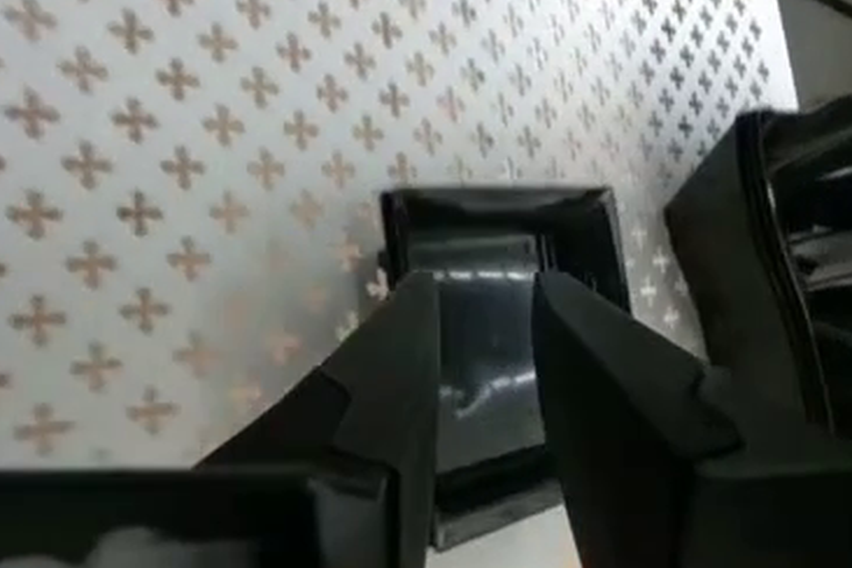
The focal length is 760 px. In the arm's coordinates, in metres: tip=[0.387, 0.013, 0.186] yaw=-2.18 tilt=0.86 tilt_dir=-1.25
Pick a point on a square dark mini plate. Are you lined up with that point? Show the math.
Square dark mini plate: at (483, 236)
Where the gripper would land if it went straight down: (345, 338)
Error right in the picture ≈ 0.018 m
Error up in the picture ≈ 0.018 m
Picture right, in the arm's axes = (cos(yaw), sin(yaw)) = (cos(-2.18), sin(-2.18)) = (-0.572, -0.820)
Picture up, in the arm's axes = (-sin(yaw), cos(yaw)) = (0.820, -0.572)
Move = error right × picture right + error up × picture up = 0.018 × (-0.572, -0.820) + 0.018 × (0.820, -0.572) = (0.004, -0.025) m
Goal = tip + move = (0.387, 0.013) + (0.004, -0.025) = (0.391, -0.012) m
Length of the move = √(0.004² + (-0.025)²) = 0.025 m
Lined up (within 0.02 m)? 0.025 ≥ 0.02, so no
